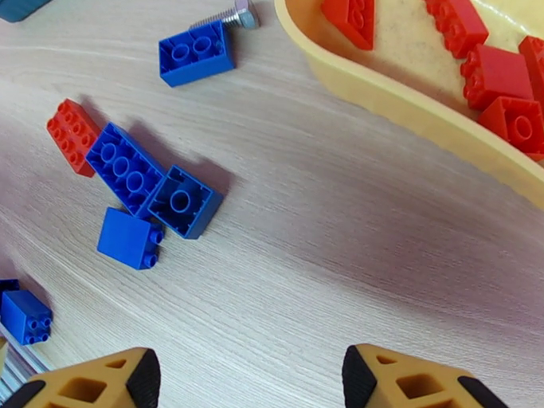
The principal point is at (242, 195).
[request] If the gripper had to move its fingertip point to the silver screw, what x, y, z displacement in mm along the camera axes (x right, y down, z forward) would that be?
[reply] [-4, -171, 111]
